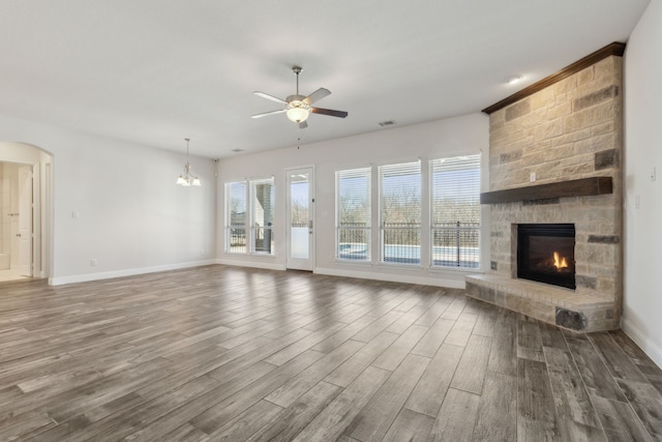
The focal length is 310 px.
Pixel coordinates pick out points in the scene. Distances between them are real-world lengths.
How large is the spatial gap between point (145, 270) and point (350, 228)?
4.75m

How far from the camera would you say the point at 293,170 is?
7379mm

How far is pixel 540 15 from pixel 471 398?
3142mm

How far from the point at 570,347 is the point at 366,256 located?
12.5 feet

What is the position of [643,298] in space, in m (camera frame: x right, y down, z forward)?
(2.81, 0.70, 2.81)

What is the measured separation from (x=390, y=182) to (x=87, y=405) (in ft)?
17.3

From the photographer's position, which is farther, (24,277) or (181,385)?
(24,277)

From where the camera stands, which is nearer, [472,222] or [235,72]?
[235,72]

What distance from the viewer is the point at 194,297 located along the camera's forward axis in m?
4.73

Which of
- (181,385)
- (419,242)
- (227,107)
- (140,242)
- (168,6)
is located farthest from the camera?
(140,242)

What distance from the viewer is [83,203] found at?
241 inches

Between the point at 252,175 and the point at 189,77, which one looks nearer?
the point at 189,77

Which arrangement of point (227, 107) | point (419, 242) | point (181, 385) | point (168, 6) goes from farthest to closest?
1. point (419, 242)
2. point (227, 107)
3. point (168, 6)
4. point (181, 385)

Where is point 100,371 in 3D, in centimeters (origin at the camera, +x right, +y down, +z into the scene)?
(-176, 115, 239)

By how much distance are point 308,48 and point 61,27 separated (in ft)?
7.37

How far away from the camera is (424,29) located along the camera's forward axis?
2.91 meters

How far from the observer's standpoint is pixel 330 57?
11.1ft

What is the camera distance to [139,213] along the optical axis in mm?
7039

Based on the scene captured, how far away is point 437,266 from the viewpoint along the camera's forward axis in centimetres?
551

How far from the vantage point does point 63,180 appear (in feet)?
19.3

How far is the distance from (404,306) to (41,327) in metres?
4.17

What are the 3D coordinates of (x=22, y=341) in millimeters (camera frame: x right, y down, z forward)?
(-2960, 1150, 3002)

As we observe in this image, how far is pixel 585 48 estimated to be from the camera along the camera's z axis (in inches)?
129
